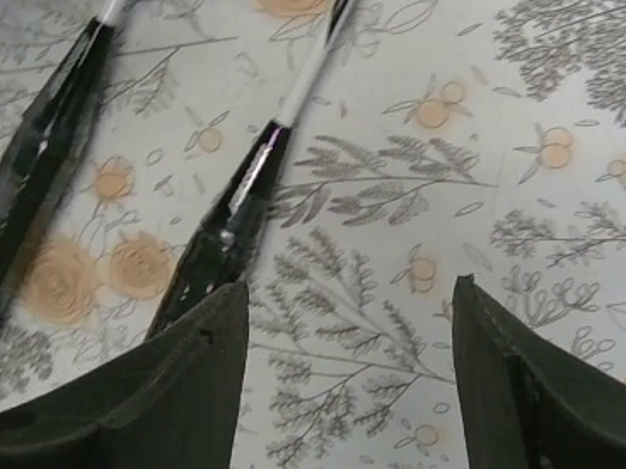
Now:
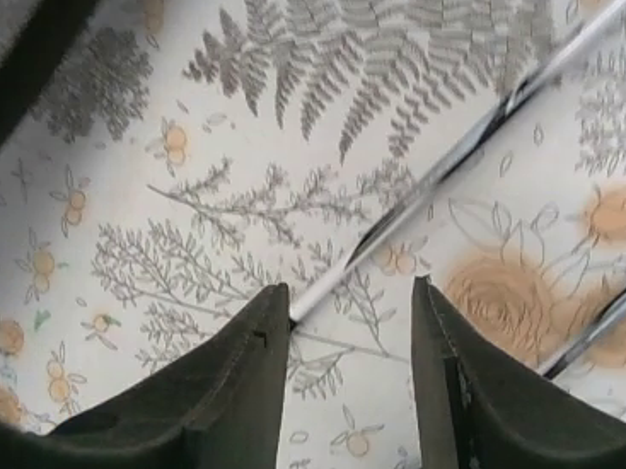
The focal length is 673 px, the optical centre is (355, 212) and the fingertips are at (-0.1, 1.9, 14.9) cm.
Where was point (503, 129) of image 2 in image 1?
out of view
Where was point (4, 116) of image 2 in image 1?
out of view
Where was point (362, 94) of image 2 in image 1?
out of view
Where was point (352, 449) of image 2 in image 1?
[206, 146]
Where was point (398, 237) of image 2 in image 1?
out of view
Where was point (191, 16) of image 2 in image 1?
out of view
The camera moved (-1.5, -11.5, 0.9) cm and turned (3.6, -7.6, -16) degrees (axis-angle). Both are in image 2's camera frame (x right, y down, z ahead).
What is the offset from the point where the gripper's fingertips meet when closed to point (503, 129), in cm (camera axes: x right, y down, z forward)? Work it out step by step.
In image 1: out of view, so can't triangulate
Depth by eye ≈ 24.4 cm
Right of the camera = (x - centre x) * depth / focal length = (503 - 355) * 24.4 / 673 = 5.4 cm
Down from the camera = (y - centre y) * depth / focal length = (129 - 212) * 24.4 / 673 = -3.0 cm
Offset = (right, down, depth) - fingertips = (5.4, -3.0, 24.4) - (-0.1, 1.9, 14.9) = (5.5, -4.9, 9.5) cm
Would the fingertips close on that exact spot? no
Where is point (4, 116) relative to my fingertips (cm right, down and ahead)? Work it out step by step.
In image 1: out of view, so can't triangulate
Depth by eye ≈ 32.2 cm
Right of the camera ≈ -17.0 cm
Down from the camera ≈ -4.6 cm
Offset = (right, down, depth) - fingertips = (-17.0, -4.6, 32.2) - (-0.1, 1.9, 14.9) = (-16.9, -6.5, 17.3) cm
Would the fingertips close on that exact spot? no
